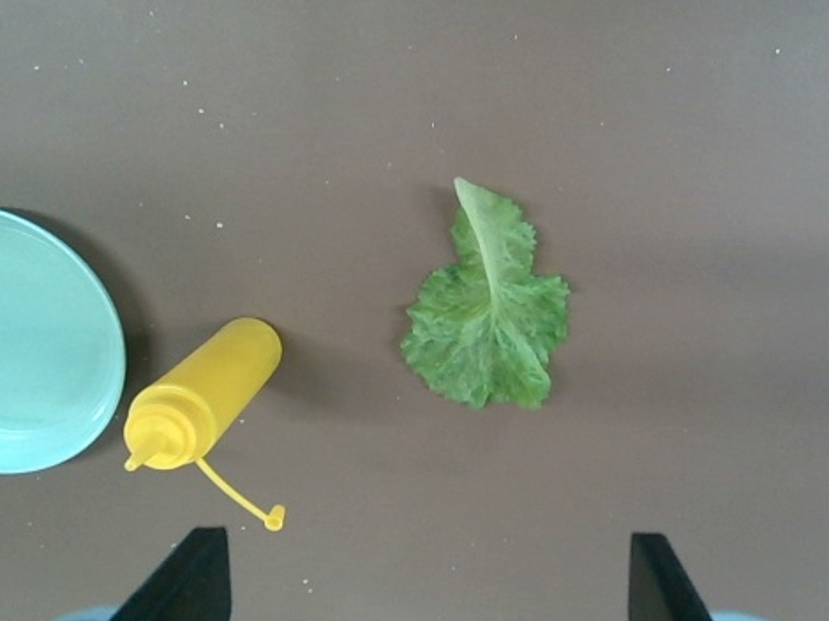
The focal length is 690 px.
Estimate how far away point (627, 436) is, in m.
0.521
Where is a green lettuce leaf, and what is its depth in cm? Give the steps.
Location: (489, 321)
Endpoints: (460, 400), (525, 223)
Apparent size = sqrt((525 - 460)**2 + (400 - 223)**2) = 189 px
Actual size ~ 13.8 cm
Distance = focal length * actual size / apparent size = 690 * 13.8 / 189 = 50.4 cm
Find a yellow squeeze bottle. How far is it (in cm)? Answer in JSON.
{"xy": [180, 415], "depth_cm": 35.4}
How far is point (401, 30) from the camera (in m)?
0.442
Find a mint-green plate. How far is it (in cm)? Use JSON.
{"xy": [20, 362], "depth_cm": 49.5}
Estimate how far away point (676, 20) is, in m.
0.443
